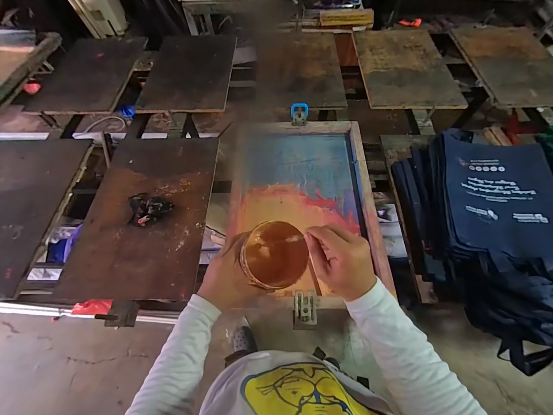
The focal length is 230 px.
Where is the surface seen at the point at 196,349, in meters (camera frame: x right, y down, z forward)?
(-0.128, 0.228, 0.374)

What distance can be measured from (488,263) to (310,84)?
954 mm

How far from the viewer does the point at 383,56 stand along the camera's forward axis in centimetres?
114.3

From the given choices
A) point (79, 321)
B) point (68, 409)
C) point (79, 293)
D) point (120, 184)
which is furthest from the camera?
point (79, 321)

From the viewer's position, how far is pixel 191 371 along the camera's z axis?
36.4cm

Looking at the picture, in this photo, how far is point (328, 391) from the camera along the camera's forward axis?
0.333 metres

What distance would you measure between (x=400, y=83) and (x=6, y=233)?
1.593 metres

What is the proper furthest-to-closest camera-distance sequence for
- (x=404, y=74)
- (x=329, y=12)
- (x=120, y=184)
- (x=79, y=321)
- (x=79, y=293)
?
1. (x=329, y=12)
2. (x=79, y=321)
3. (x=404, y=74)
4. (x=120, y=184)
5. (x=79, y=293)

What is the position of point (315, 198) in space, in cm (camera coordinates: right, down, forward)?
(13.0, -2.8, 77.1)

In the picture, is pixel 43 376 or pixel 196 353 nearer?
pixel 196 353

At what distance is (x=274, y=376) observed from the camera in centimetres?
37.5

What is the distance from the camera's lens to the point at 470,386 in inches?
50.28

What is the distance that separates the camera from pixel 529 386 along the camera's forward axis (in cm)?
119.2

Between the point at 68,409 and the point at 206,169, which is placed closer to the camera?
the point at 206,169

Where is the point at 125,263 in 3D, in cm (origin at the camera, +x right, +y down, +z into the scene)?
(-45.4, 17.0, 70.2)

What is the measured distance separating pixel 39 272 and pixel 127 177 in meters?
1.082

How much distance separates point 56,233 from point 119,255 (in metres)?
1.211

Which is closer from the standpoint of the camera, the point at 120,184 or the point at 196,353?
the point at 196,353

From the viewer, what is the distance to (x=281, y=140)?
89.5 cm

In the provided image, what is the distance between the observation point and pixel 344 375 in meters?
0.458

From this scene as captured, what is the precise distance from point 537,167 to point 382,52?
0.837 m

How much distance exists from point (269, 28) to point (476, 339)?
2.918 metres

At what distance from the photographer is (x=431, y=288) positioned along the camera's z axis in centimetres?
61.6
